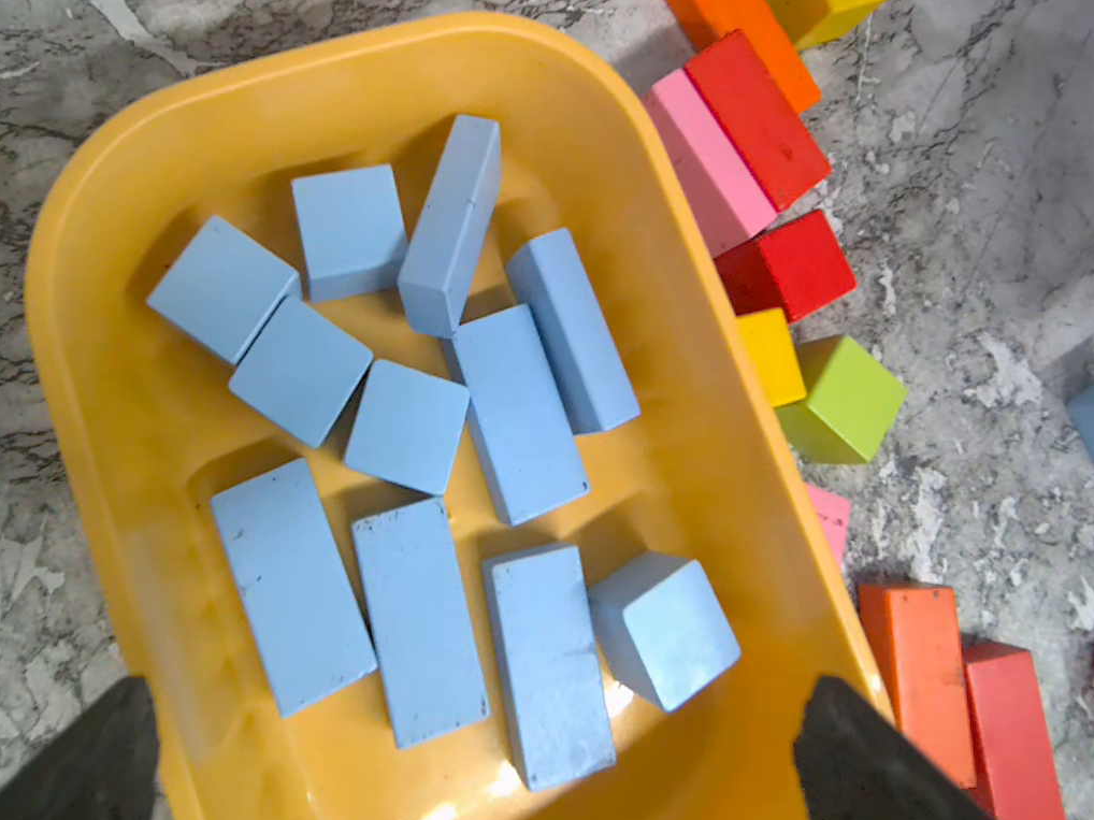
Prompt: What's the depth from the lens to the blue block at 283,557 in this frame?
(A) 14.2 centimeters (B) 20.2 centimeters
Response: B

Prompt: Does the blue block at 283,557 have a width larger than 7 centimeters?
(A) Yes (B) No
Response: B

